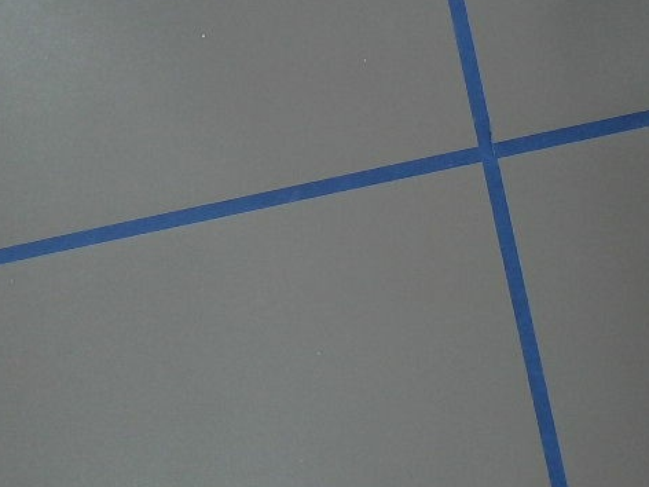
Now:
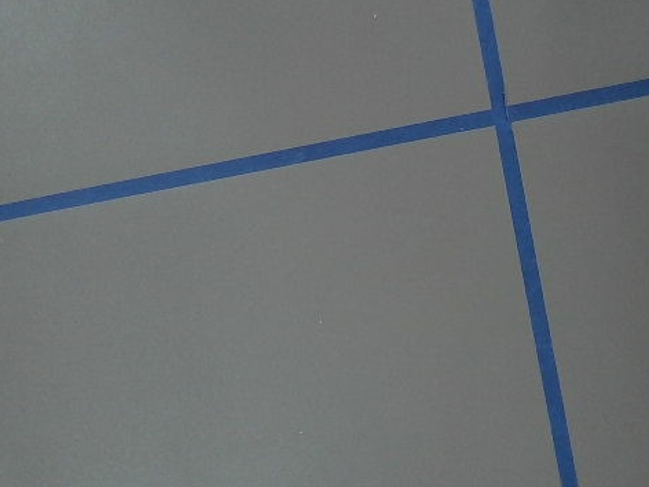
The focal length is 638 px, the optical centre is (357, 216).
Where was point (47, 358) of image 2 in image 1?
[55, 394]
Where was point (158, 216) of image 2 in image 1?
[161, 255]
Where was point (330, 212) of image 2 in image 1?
[326, 248]
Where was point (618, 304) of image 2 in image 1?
[605, 332]
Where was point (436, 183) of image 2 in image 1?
[427, 218]
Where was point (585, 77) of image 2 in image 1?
[566, 114]
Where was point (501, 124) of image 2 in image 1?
[488, 160]
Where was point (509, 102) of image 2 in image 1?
[495, 139]
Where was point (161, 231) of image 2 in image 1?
[163, 269]
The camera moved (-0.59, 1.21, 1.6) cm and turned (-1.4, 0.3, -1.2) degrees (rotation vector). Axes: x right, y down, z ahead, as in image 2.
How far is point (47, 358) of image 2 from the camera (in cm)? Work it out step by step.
Same point in image 1: (55, 394)
Lens distortion: small
Corrected for the turn = (55, 394) rotated by (1.4, -0.3, 1.2) degrees = (49, 371)
Disparity in y = 371 - 358 = 13 px
Pixels from centre = 371 - 216 = 155 px
Depth = (focal length * move down - pixels from centre * move ahead) / disparity = (638 * 1.21 - 155 * 1.6) / 13 = (771.98 - 248) / 13 = 523.98 / 13 = 40.3 cm
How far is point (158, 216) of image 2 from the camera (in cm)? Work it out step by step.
Same point in image 1: (161, 255)
Lens distortion: small
Corrected for the turn = (161, 255) rotated by (1.4, -0.3, 1.2) degrees = (157, 235)
Disparity in y = 235 - 216 = 19 px
Pixels from centre = 235 - 216 = 19 px
Depth = (focal length * move down - pixels from centre * move ahead) / disparity = (638 * 1.21 - 19 * 1.6) / 19 = (771.98 - 30.4) / 19 = 741.58 / 19 = 39.0 cm
